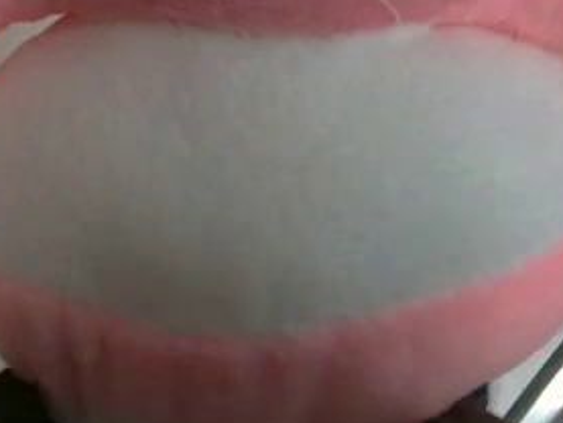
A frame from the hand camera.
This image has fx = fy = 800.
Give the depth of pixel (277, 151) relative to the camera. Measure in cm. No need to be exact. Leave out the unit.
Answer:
9
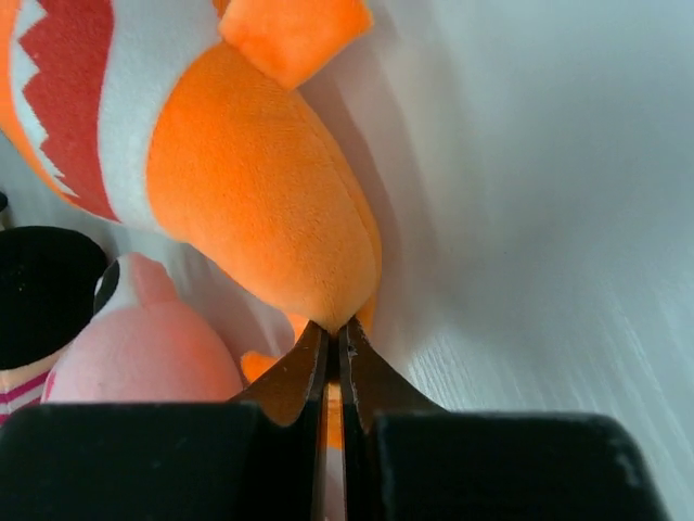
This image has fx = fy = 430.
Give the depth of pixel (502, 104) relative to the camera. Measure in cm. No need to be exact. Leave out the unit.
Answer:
13
